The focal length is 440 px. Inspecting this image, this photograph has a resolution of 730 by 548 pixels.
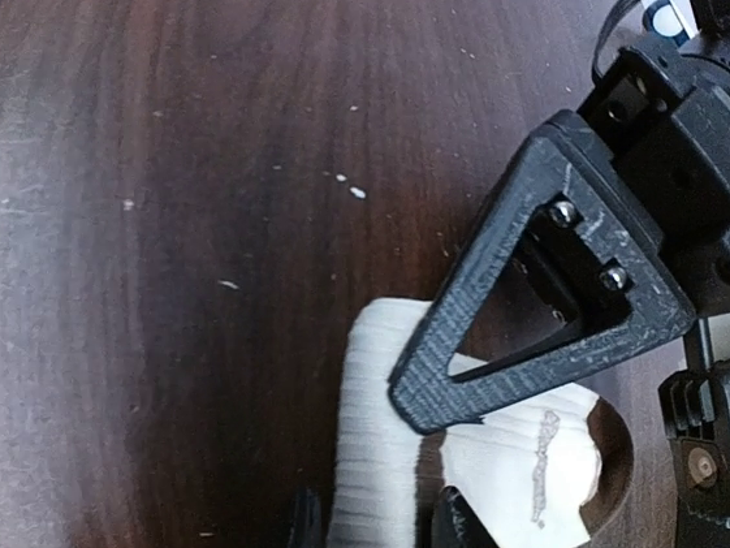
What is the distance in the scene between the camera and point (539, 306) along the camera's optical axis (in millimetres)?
174

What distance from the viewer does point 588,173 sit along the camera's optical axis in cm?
9.6

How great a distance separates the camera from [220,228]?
0.369ft

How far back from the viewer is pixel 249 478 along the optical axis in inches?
4.00

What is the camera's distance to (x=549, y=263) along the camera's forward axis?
0.123 meters

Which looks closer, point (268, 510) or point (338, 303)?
point (268, 510)

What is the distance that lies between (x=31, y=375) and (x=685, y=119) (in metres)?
0.156

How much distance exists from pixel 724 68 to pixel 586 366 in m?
0.116

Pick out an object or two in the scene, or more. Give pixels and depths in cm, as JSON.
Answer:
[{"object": "ribbed whitish cuff", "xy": [376, 417], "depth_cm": 10.3}, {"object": "socks", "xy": [519, 469], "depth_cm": 14.0}]

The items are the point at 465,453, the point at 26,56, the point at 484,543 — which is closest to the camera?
the point at 484,543

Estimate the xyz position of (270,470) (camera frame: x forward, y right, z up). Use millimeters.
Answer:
(105, -25, -51)

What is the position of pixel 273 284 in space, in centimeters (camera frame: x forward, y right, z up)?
(11.7, -2.4, -0.3)

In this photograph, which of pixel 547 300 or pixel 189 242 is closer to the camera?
pixel 189 242

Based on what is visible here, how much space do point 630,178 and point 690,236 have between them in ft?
0.068

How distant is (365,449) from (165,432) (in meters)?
0.048

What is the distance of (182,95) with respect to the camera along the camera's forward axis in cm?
11.3

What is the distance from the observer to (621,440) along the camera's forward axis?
17.2cm

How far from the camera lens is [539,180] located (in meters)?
0.098
